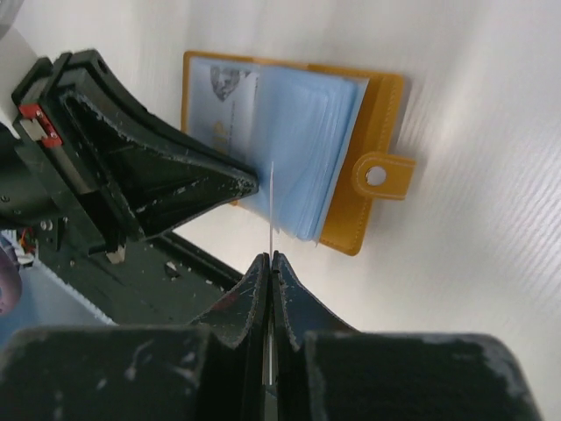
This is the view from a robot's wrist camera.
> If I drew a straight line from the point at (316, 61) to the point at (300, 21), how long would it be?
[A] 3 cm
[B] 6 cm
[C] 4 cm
[A] 3 cm
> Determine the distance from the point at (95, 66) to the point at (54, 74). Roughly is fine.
2 cm
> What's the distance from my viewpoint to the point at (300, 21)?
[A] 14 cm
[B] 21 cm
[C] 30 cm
[B] 21 cm
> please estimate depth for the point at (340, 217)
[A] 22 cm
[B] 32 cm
[A] 22 cm
